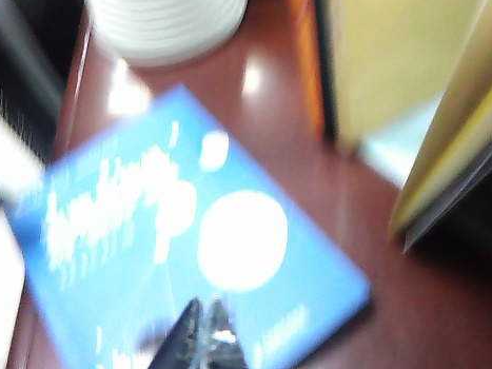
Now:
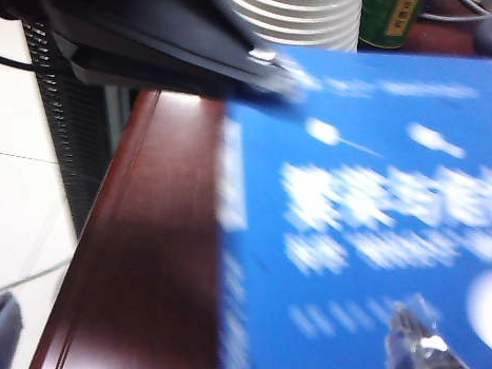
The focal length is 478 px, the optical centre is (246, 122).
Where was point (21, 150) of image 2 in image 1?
hidden
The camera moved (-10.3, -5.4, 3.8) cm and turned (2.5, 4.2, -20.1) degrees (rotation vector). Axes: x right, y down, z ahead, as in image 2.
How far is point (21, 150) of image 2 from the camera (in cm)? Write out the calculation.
Same point in image 1: hidden, so can't triangulate
Depth by eye ≈ 139.4 cm
